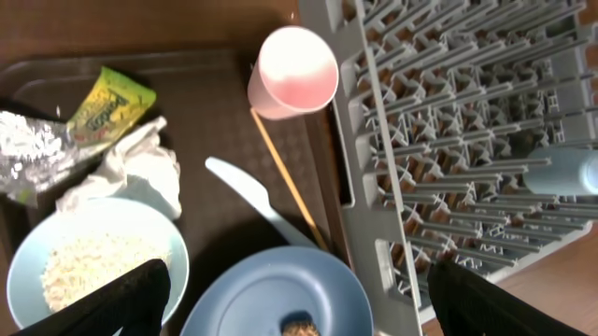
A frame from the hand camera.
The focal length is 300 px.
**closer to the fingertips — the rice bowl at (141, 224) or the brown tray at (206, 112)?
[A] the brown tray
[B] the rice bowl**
B

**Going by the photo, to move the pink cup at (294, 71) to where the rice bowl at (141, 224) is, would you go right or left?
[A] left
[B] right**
A

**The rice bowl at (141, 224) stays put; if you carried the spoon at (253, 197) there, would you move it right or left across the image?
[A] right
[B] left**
B

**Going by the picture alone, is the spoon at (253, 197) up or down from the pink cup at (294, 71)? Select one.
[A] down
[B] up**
A

